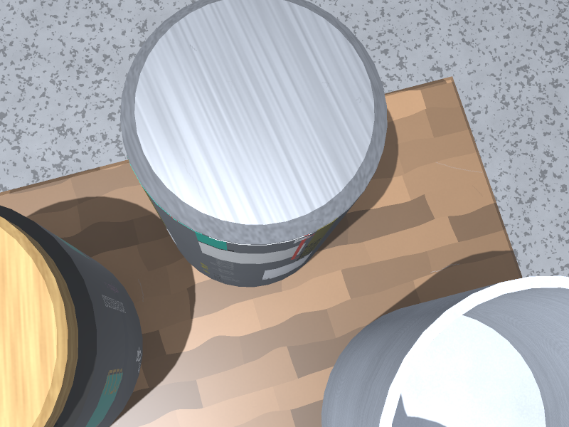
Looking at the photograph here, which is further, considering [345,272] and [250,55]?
[345,272]

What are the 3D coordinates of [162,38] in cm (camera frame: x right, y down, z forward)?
(-3.0, -4.3, 17.1)

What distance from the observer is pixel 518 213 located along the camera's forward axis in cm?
124.5

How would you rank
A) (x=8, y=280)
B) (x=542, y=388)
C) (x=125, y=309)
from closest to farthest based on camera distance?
(x=8, y=280)
(x=125, y=309)
(x=542, y=388)

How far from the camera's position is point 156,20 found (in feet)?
4.167

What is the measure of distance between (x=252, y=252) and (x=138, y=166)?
3.7 centimetres

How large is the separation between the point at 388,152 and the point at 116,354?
0.145 metres

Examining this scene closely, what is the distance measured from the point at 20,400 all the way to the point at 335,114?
9.9 cm

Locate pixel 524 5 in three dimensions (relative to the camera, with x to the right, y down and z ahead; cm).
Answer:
(45.5, -39.5, 132.5)

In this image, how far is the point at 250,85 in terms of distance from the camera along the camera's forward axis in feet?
0.557

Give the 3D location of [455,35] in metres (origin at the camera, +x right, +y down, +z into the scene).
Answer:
(0.319, -0.332, 1.304)

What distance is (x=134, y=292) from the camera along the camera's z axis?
279mm

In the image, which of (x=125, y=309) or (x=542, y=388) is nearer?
(x=125, y=309)

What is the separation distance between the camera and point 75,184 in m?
0.285

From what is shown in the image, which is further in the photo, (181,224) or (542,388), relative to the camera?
(542,388)

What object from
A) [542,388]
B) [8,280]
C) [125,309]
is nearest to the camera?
[8,280]

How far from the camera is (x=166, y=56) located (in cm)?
17.0

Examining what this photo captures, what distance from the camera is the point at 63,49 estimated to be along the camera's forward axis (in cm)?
124.8

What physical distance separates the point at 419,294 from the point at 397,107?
0.264 feet

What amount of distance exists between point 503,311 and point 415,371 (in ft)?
0.163

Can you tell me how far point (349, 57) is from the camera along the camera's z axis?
0.173 metres

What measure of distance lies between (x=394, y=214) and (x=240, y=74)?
0.455 feet

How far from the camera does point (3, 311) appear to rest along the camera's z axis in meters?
0.162
